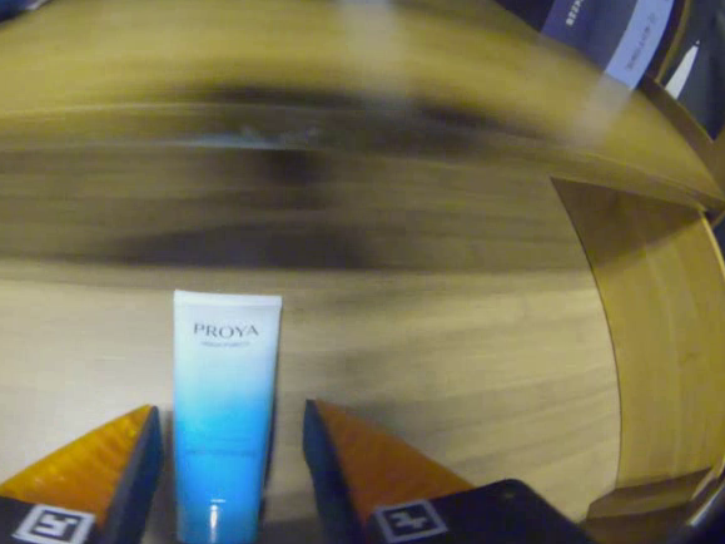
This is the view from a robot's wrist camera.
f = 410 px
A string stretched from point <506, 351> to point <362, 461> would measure 0.138m.
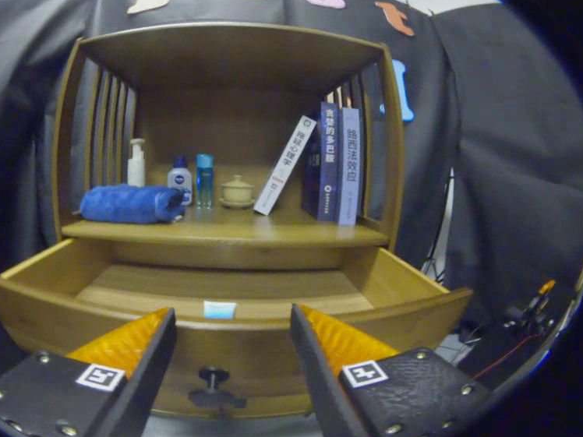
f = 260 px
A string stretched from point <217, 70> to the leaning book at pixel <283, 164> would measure 0.295m.
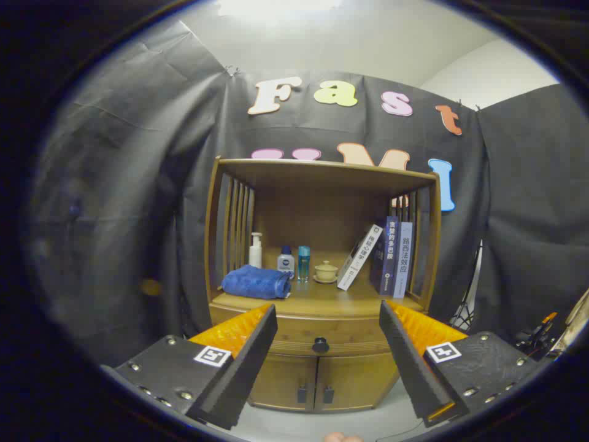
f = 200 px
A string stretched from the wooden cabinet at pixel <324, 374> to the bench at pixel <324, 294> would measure 0.274m.
